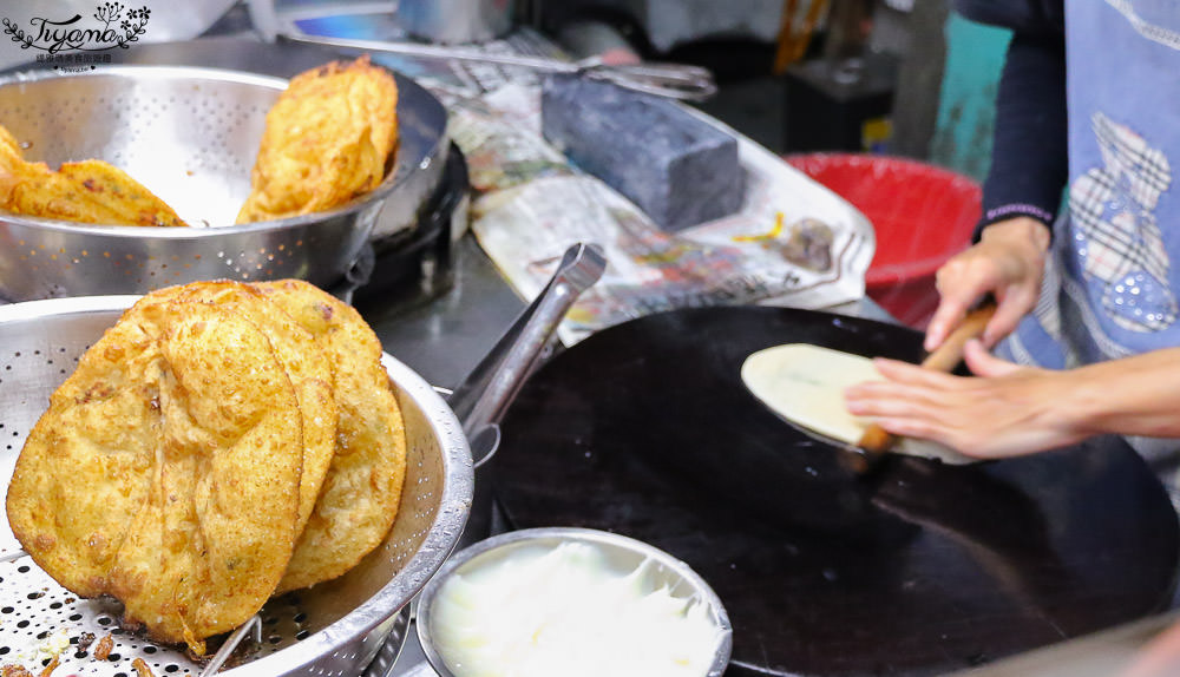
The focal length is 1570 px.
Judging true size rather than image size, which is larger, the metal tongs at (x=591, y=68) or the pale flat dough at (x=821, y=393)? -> The metal tongs
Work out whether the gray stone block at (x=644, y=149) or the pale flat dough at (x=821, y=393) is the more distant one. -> The gray stone block
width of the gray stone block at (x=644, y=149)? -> 0.084 metres
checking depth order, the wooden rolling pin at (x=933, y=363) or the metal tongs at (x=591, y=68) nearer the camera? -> The wooden rolling pin
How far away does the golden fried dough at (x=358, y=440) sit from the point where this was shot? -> 0.813 metres
